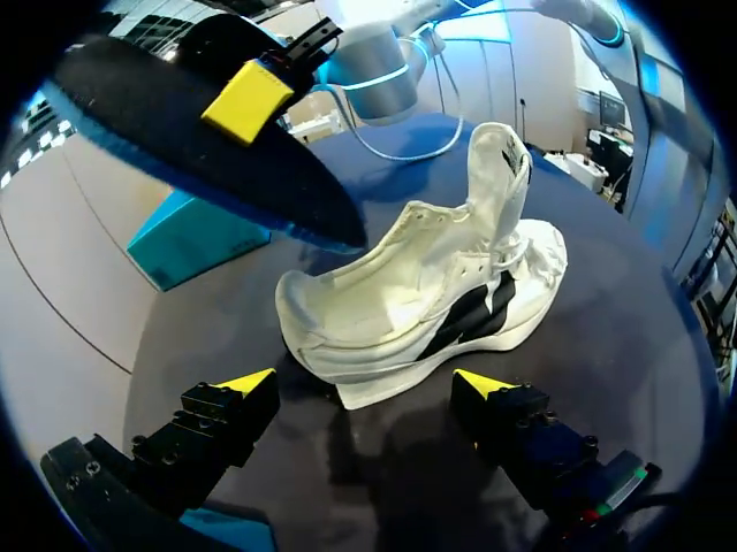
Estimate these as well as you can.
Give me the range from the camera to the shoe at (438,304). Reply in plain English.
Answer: I'd say 134 millimetres.
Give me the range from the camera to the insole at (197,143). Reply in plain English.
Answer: I'd say 46 millimetres.
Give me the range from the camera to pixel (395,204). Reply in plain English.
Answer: I'd say 385 millimetres.
